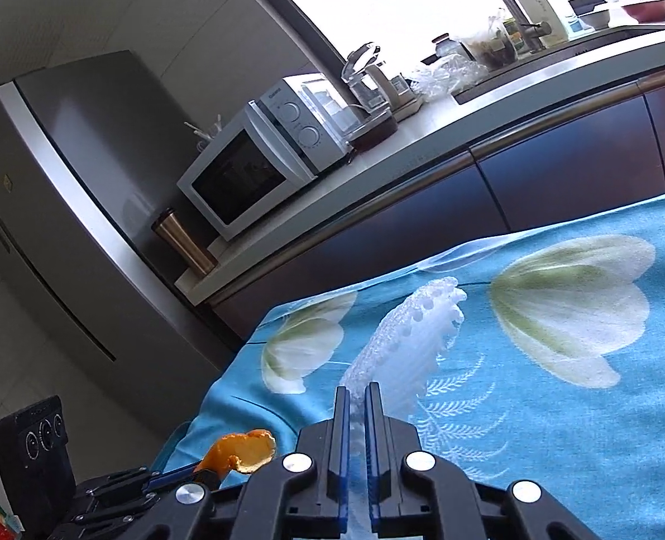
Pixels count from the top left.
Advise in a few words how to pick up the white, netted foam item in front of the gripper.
Pinch it gently; it's soft and squashable.
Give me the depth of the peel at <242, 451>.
18.3 centimetres.
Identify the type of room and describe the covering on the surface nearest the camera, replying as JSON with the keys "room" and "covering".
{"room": "kitchen", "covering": "blue cloth with large pale flowers and white fern-like leaves"}
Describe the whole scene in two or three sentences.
A tilted view shows a black two-fingered gripper over a blue floral cloth, with a white foam net in front of it and a piece of orange peel to the left. Behind, a counter with dark cabinets holds a white microwave, a glass jug or kettle and some clutter near a sink under a bright window. A large grey fridge stands on the left.
